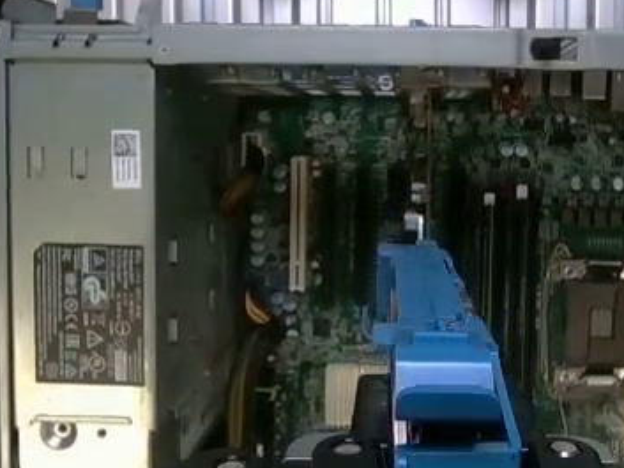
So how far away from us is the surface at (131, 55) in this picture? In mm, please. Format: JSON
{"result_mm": 306}
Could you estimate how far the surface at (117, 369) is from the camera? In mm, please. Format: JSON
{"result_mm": 331}
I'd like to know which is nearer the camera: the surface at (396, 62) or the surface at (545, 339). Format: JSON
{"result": "surface at (396, 62)"}
